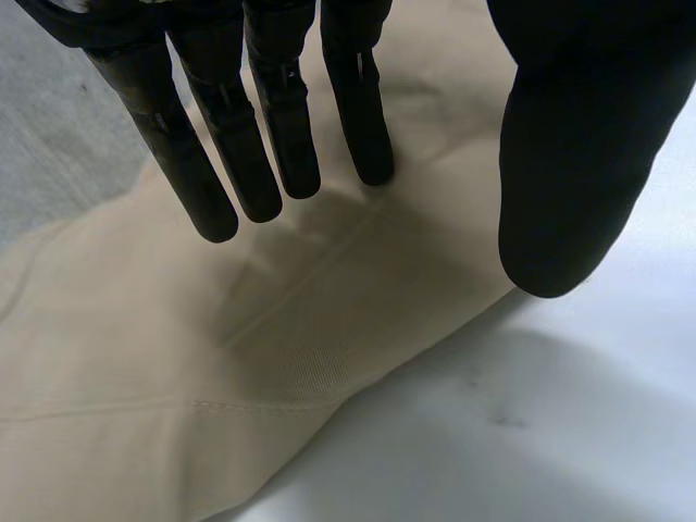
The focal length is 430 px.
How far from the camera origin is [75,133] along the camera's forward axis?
1.984 ft

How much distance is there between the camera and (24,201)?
57.8 centimetres

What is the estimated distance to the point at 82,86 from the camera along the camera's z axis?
1.972 ft

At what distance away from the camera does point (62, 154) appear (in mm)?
598

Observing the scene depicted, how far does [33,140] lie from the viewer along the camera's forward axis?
22.62 inches

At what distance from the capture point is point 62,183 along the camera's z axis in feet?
1.977

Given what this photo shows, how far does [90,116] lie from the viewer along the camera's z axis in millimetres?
614

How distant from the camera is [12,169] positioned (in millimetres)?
564

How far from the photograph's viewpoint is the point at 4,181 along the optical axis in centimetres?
56.1
